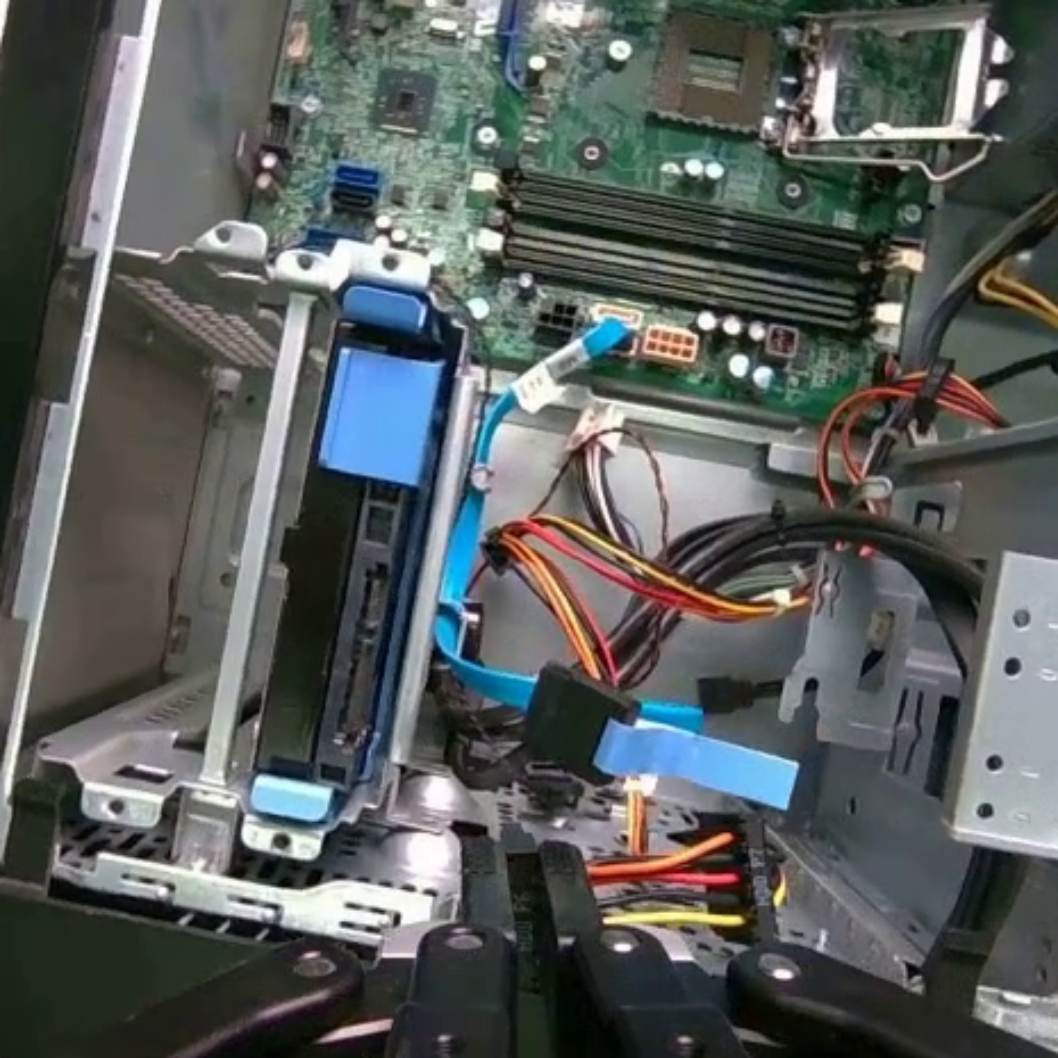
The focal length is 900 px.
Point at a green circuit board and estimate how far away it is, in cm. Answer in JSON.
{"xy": [392, 85], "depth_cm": 33.1}
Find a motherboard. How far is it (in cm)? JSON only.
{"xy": [565, 137], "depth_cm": 33.1}
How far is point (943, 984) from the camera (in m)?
0.18
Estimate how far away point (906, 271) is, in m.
0.31
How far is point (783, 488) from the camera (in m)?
0.34
